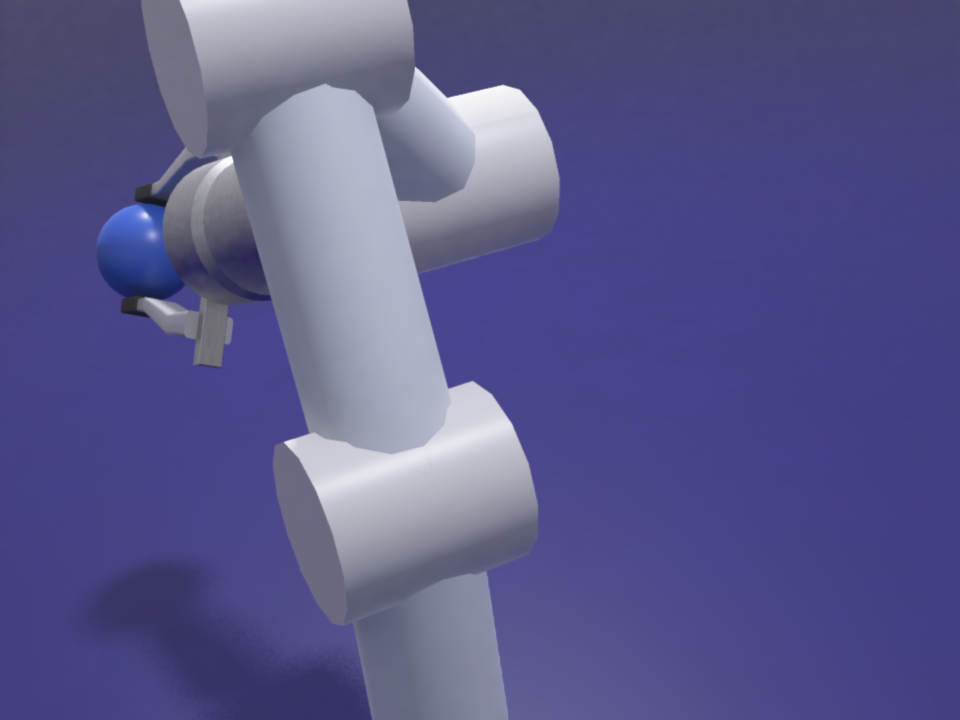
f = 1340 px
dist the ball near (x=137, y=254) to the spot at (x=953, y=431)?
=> Approximately 45.3 cm
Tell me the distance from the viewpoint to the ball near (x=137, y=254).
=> Approximately 68.2 cm
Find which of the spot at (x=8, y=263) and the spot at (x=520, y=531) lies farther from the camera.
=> The spot at (x=8, y=263)
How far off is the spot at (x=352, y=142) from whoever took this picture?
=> Approximately 39.1 cm
